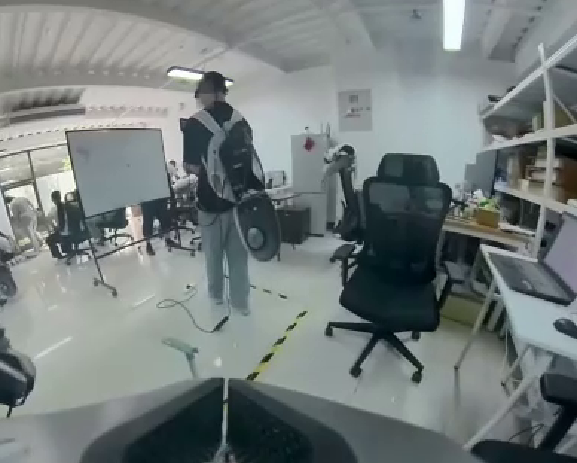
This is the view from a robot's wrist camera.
Say whether the spot at (x=211, y=101) is located less than 0.72 meters from the camera that shot this.
[A] Yes
[B] No
=> B
What's the camera's distance to the spot at (x=89, y=393)?
[A] 0.36 meters
[B] 0.18 meters
[C] 0.09 meters
[D] 0.74 meters
=> D
Check whether the distance from the camera to the spot at (x=271, y=76) is below 9 meters.
[A] No
[B] Yes
=> B
Need the farther of the spot at (x=415, y=313) and the spot at (x=307, y=317) from the camera.
[A] the spot at (x=415, y=313)
[B] the spot at (x=307, y=317)
=> B
Distance of the spot at (x=400, y=285) from the lens?
[A] 0.59 meters
[B] 6.18 meters
[C] 2.82 meters
[D] 1.29 meters
=> D
distance from camera to the spot at (x=318, y=270)?
[A] 2.51 meters
[B] 1.27 meters
[C] 1.78 meters
[D] 0.90 meters
=> A
